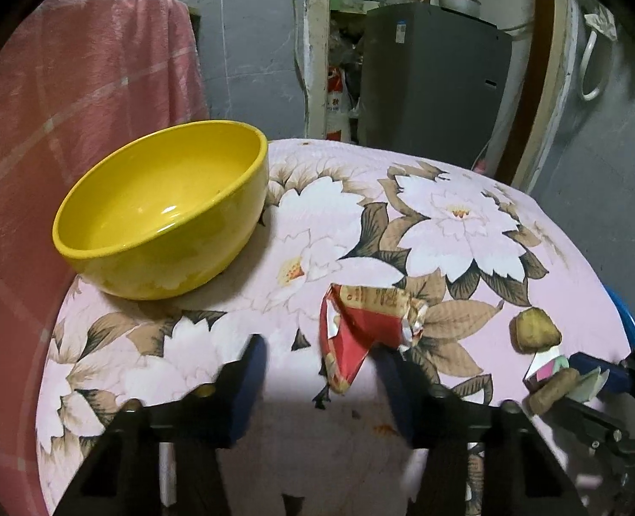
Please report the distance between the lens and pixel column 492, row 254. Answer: Roughly 14.5 centimeters.
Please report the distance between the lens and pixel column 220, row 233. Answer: Roughly 10.6 centimeters.
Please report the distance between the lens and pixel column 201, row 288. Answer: Roughly 14.1 centimeters.
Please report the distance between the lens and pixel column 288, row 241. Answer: Roughly 15.9 centimeters.
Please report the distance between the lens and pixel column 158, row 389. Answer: Roughly 9.5 centimeters.
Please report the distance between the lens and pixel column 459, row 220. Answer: Roughly 15.7 centimeters.
